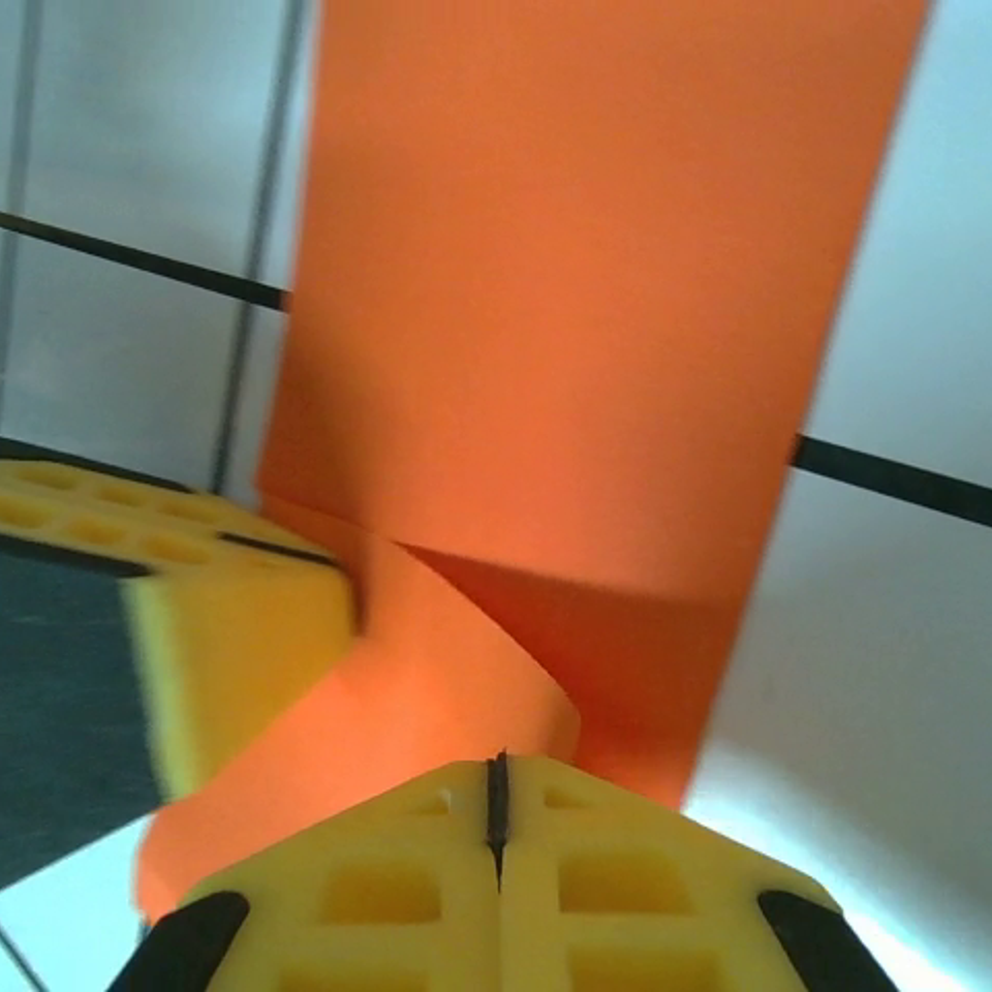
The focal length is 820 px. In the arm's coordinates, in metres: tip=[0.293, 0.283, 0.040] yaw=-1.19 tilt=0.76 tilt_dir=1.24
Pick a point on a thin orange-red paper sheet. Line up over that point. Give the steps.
Thin orange-red paper sheet: at (585, 211)
Going straight down, the gripper lands at: (615, 745)
Error right in the image ~ -0.001 m
Error up in the image ~ 0.076 m
Image right, in the arm's axes = (cos(yaw), sin(yaw)) = (cos(-1.19), sin(-1.19)) = (0.372, -0.928)
Image up, in the arm's axes = (-sin(yaw), cos(yaw)) = (0.928, 0.372)
Move = error right * image right + error up * image up = -0.001 * (0.372, -0.928) + 0.076 * (0.928, 0.372) = (0.070, 0.029) m
New position = tip + move = (0.293, 0.283) + (0.070, 0.029) = (0.363, 0.312) m
Distance to move = sqrt(0.070**2 + 0.029**2) = 0.076 m
Lined up to begin with (within 0.02 m)? 0.076 >= 0.02, so no
